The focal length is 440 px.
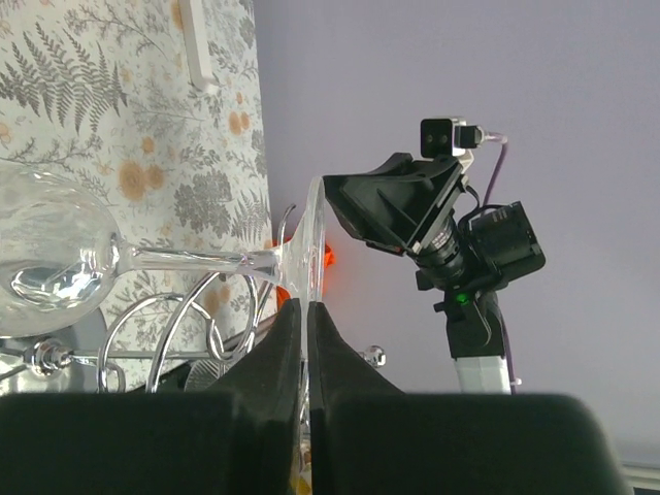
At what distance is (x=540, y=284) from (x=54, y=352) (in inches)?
30.22

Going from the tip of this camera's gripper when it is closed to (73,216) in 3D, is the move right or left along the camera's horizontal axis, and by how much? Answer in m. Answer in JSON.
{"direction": "left", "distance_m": 0.089}

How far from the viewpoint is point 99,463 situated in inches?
1.17

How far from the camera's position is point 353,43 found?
86.5cm

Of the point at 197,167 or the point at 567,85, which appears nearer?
the point at 197,167

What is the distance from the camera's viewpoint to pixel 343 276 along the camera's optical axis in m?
0.918

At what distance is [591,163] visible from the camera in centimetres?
77.4

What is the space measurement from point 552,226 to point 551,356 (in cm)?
24.0

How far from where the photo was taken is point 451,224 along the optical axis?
0.443 metres

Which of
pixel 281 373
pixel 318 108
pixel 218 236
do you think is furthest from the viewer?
pixel 318 108

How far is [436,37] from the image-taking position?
82.2 cm

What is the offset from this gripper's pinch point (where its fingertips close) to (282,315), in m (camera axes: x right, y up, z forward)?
(-0.006, 0.001, -0.024)

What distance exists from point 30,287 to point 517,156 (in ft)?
2.659

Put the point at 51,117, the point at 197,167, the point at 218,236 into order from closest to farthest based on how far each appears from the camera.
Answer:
the point at 51,117 → the point at 197,167 → the point at 218,236

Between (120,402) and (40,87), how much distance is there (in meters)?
0.469

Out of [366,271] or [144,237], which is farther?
[366,271]

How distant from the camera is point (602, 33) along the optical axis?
29.54 inches

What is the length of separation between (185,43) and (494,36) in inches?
21.02

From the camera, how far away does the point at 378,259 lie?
894 mm

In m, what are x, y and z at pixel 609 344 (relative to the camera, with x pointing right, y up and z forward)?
(0.497, -0.173, 0.797)

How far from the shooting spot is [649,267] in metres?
0.767

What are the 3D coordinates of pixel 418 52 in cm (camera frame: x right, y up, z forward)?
(16.3, 36.5, 83.3)

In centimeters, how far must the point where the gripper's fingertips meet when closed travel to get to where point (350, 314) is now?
78.4

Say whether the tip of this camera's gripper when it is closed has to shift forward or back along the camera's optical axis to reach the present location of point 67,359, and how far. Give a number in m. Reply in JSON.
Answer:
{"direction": "forward", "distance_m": 0.231}

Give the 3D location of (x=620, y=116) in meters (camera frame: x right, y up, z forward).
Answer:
(0.485, 0.220, 0.755)

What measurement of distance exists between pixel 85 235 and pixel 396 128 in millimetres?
764

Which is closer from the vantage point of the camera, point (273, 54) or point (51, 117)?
point (51, 117)
